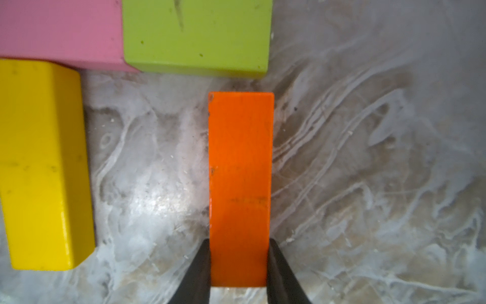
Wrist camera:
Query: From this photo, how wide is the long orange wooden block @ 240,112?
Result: 2.8 centimetres.
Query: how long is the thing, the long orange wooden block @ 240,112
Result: 8.8 centimetres.
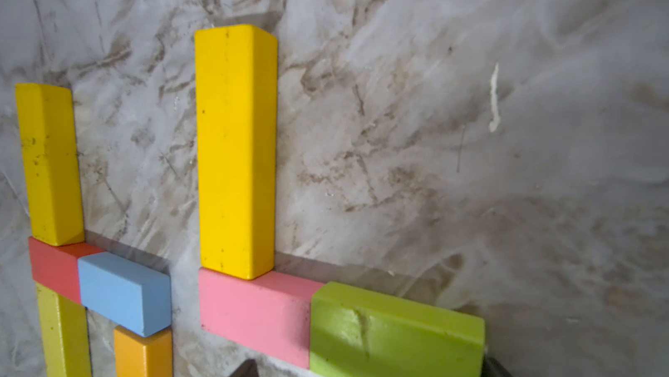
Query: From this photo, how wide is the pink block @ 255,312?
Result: 3.0 centimetres.
